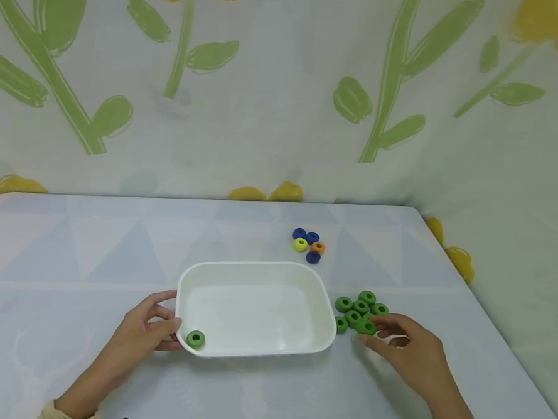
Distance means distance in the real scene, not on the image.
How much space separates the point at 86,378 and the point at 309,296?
1.143ft

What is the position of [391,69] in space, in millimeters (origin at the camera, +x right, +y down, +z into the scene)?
(194, -272, 559)

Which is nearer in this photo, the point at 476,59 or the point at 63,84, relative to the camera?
the point at 63,84

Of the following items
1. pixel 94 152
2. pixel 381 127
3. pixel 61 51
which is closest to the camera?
pixel 61 51

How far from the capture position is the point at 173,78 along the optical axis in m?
0.491

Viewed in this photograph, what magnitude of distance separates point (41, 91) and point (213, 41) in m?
0.305

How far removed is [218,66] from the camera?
490 millimetres

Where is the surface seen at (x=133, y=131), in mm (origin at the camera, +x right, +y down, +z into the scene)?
(-283, -169, 541)

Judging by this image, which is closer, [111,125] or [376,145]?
[111,125]

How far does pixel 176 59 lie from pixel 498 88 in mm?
610

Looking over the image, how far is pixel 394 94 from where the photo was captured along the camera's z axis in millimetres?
594

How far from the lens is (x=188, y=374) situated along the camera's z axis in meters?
0.415

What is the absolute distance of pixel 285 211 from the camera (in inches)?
27.08

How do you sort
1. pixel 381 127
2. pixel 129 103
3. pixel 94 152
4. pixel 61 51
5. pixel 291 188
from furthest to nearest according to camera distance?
pixel 291 188
pixel 381 127
pixel 94 152
pixel 129 103
pixel 61 51

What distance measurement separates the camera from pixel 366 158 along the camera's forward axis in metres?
0.706

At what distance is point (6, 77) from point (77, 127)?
0.126 m

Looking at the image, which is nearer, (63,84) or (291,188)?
(63,84)

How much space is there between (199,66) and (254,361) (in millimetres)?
537

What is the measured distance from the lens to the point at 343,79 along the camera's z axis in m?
0.555

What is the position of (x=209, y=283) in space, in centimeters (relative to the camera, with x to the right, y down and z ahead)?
(-11.8, 13.9, 48.4)

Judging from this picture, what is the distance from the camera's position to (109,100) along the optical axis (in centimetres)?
48.9

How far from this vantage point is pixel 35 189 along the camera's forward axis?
0.574m

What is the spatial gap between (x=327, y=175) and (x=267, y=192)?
0.147 m
